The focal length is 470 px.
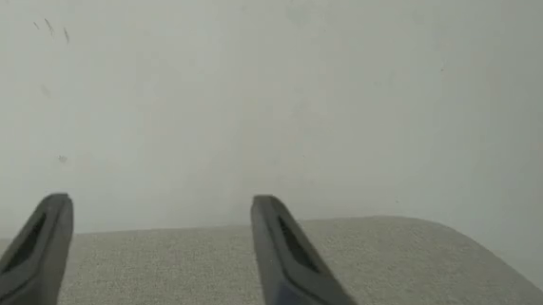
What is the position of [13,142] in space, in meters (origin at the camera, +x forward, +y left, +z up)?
(0.521, 0.310, 0.012)

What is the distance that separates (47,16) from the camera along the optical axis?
0.47m

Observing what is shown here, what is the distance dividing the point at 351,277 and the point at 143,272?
0.17 meters

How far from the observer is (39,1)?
1.517 ft

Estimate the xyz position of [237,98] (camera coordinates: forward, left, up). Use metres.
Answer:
(0.564, 0.041, 0.064)

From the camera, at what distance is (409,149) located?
0.64 metres

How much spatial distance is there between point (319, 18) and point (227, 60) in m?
0.11

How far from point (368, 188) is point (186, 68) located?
289 millimetres

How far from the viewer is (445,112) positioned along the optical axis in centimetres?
63.3

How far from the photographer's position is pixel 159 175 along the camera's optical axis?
58.3cm

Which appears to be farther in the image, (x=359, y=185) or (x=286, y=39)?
(x=359, y=185)

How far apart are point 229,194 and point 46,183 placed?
0.777 ft

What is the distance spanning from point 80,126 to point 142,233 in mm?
163

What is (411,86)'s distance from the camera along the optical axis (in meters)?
0.61

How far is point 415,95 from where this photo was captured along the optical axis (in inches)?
24.17

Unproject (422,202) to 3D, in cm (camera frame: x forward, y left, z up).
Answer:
(68.2, -19.5, -6.7)

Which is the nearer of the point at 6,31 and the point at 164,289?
the point at 164,289

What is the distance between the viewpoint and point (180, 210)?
0.61 meters

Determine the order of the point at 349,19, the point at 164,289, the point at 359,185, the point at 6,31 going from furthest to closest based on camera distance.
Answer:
the point at 359,185
the point at 349,19
the point at 6,31
the point at 164,289

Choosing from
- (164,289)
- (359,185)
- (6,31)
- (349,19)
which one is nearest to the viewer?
(164,289)

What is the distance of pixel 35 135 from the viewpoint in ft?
1.72

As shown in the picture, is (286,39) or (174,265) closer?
(174,265)

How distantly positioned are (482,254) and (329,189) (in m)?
0.20
